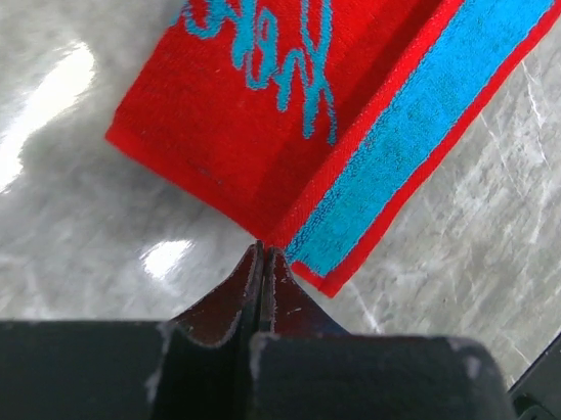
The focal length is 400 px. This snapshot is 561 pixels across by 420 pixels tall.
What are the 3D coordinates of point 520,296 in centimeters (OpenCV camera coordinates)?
(15.7, 5.7, 25.8)

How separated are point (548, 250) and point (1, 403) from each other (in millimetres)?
293

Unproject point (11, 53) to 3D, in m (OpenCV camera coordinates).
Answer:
(-0.089, -0.052, 0.132)

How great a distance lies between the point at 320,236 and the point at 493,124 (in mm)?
109

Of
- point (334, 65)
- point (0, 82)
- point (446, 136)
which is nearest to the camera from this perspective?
point (0, 82)

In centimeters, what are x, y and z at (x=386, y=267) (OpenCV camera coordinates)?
(5.7, 3.1, 21.3)

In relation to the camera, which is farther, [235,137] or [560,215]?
[560,215]

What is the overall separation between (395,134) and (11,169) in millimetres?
155

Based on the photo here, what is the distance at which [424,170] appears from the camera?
196 millimetres

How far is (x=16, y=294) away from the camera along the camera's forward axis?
0.16 metres

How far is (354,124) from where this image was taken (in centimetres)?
17.3

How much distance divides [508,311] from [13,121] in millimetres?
287

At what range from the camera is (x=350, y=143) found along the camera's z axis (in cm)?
17.5

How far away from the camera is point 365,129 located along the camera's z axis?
0.574 feet

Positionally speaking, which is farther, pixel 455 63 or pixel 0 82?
pixel 455 63

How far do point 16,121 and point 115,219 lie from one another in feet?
0.16

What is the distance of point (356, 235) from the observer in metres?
0.20

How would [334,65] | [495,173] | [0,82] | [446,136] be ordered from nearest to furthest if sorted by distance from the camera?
[0,82], [334,65], [446,136], [495,173]

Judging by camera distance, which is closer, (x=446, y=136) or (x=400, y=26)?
(x=400, y=26)

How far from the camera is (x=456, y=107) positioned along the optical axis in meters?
0.19

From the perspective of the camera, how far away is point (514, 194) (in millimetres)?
225

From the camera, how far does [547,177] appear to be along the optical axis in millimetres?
229

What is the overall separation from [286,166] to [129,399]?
0.14 meters
